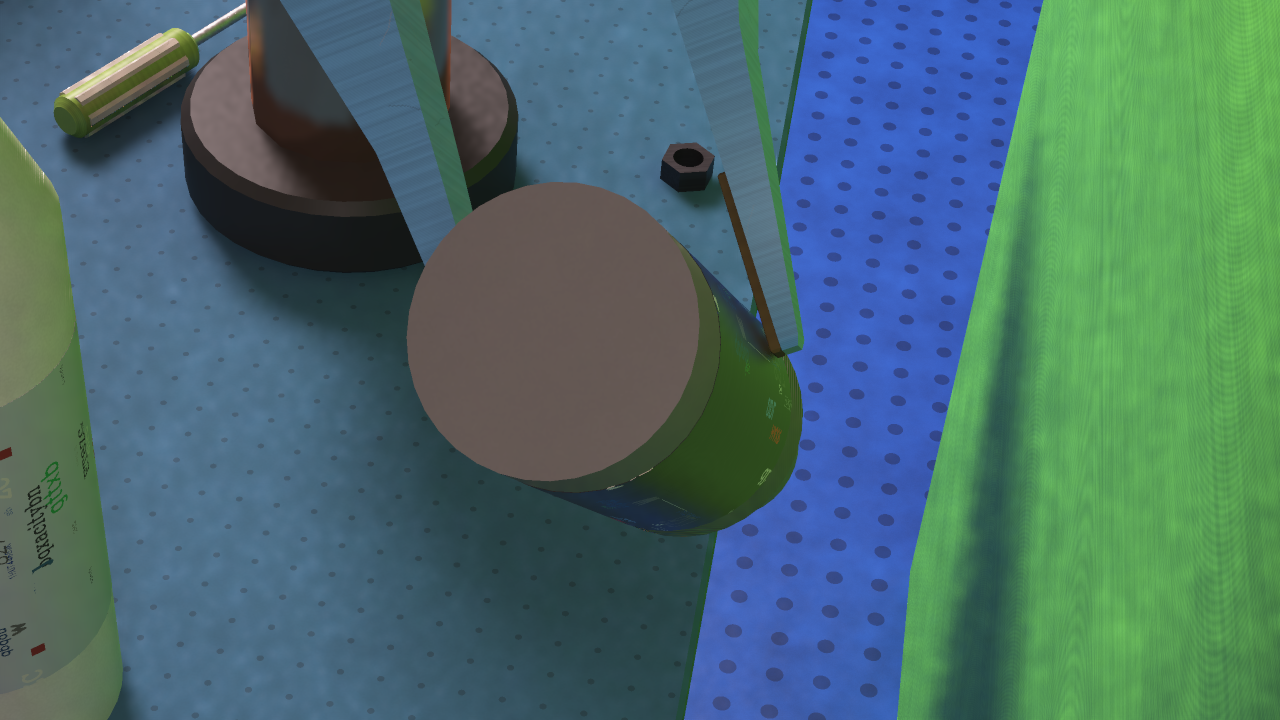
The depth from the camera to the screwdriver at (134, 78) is 35.5 inches.
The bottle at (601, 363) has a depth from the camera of 12.8 inches.
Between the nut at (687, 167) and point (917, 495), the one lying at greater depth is point (917, 495).
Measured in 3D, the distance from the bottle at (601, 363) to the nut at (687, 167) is 22.7 inches.
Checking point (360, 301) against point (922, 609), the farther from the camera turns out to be point (922, 609).
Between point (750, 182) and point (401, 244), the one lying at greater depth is point (401, 244).
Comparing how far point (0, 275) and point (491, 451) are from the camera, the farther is point (0, 275).
